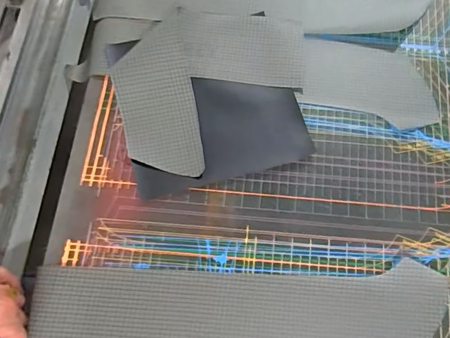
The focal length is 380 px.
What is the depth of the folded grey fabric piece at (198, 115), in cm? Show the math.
Endpoints: (117, 107), (304, 63)
Real size ≈ 22.3 cm
Size in the image = √((304 - 117)² + (107 - 63)²) = 192 px
Distance = focal length × real size / size in the image = 380 × 22.3 / 192 = 44.1 cm
